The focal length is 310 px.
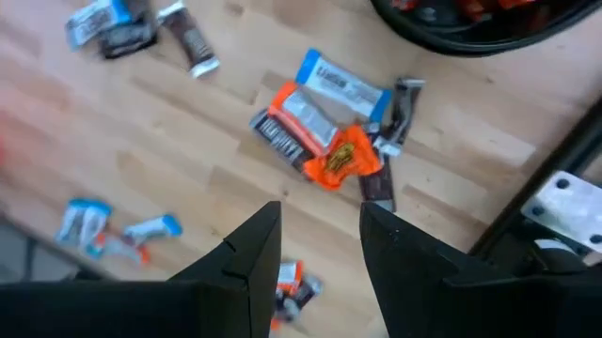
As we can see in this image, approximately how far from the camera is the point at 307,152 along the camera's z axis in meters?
0.326

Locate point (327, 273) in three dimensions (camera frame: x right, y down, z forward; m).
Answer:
(0.036, 0.133, 0.381)

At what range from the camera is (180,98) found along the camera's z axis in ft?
1.162

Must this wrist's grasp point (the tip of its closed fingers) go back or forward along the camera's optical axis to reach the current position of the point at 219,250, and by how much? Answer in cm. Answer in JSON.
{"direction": "back", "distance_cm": 3.8}

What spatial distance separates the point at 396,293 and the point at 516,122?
10.80 inches

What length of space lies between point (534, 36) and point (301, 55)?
0.193m

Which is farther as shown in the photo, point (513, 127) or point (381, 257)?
point (513, 127)

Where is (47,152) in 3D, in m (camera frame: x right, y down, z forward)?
(-0.361, -0.021, 0.435)

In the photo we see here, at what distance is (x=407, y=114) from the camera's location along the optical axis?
276 millimetres

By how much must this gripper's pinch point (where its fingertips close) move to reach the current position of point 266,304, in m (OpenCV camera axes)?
(-0.019, 0.018, -0.028)

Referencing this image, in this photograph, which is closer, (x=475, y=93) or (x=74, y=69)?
(x=475, y=93)

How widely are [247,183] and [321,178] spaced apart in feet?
0.321

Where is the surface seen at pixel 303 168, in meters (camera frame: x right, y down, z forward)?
(0.004, 0.001, 0.328)

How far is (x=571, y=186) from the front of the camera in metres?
0.261

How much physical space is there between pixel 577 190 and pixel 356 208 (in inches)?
7.69

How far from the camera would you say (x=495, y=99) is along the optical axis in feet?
0.902

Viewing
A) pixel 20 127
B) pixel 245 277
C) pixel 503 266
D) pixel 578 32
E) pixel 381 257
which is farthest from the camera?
pixel 20 127

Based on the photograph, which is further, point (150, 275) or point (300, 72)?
point (150, 275)

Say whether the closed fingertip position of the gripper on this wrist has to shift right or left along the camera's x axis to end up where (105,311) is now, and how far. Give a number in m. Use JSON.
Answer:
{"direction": "left", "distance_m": 0.033}

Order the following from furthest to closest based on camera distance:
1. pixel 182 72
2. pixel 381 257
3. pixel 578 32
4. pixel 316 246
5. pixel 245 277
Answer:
pixel 316 246, pixel 182 72, pixel 578 32, pixel 381 257, pixel 245 277

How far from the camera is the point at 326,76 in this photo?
29.2 cm

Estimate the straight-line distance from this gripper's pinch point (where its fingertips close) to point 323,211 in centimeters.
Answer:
24.9

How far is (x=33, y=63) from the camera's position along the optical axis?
0.390 metres

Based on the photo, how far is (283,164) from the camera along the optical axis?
1.144 feet

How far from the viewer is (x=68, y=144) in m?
0.420

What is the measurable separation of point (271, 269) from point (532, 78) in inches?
11.62

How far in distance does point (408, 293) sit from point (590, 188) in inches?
11.46
